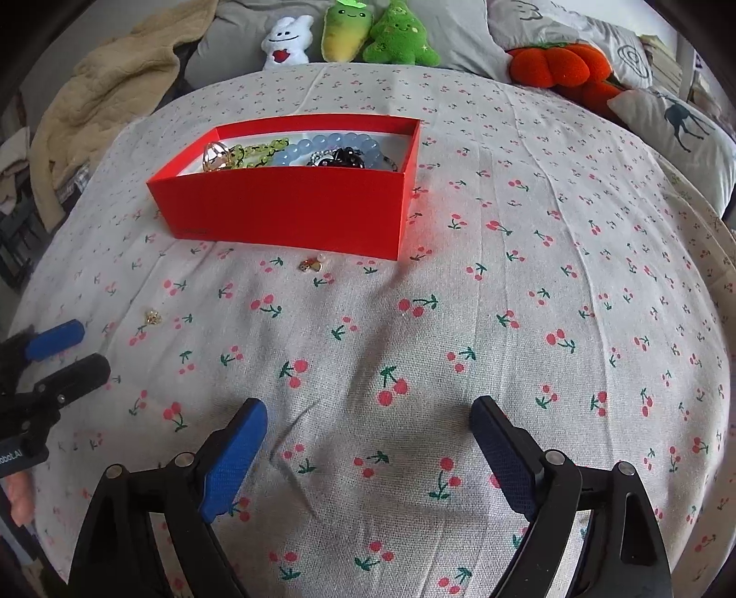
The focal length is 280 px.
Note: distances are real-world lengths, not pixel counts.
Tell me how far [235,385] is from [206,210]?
0.11m

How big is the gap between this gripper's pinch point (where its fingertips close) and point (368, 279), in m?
0.06

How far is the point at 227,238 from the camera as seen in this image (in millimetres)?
169

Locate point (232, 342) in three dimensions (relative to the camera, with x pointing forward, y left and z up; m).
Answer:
(0.132, 0.070, -0.010)

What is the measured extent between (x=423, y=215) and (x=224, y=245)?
0.14 meters

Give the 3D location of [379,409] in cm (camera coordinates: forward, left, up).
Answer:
(11.2, -0.4, -3.5)

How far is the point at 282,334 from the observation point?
0.440 ft

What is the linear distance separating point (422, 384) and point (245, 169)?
137mm

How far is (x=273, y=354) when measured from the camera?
128 millimetres

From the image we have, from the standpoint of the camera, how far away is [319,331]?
135 mm

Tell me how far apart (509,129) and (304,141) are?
10.99 inches

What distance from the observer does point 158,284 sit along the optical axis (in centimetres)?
15.4

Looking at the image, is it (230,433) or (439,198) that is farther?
(439,198)

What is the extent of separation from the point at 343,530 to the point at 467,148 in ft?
0.95

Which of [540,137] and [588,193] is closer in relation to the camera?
[588,193]

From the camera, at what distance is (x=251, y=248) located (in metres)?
0.17

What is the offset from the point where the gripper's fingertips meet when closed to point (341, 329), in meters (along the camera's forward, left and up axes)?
(0.006, 0.015, 0.034)

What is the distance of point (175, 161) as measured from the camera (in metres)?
0.15

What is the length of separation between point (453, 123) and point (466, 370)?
303mm

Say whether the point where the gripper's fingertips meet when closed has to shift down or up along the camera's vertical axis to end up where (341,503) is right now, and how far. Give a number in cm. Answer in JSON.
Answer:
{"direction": "down", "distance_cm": 2.7}

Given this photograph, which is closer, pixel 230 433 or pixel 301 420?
pixel 230 433

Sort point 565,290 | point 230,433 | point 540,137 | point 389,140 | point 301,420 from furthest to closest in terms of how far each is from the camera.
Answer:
point 540,137, point 389,140, point 565,290, point 301,420, point 230,433

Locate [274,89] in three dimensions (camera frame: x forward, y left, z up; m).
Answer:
(0.314, 0.149, 0.369)

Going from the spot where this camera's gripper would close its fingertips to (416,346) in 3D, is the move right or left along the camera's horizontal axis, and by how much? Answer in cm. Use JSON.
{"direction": "right", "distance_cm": 2.0}

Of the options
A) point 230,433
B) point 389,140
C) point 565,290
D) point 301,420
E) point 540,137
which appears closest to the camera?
point 230,433

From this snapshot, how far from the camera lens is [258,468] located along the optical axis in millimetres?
97

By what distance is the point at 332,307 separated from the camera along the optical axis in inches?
5.59
